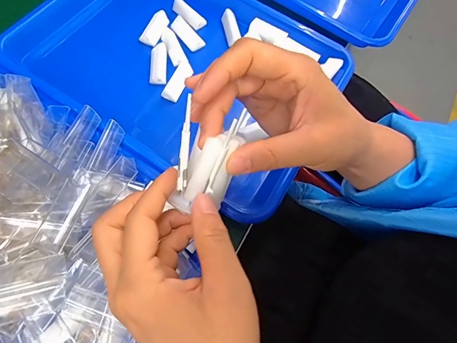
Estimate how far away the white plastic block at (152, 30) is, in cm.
39.7
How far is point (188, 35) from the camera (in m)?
0.395
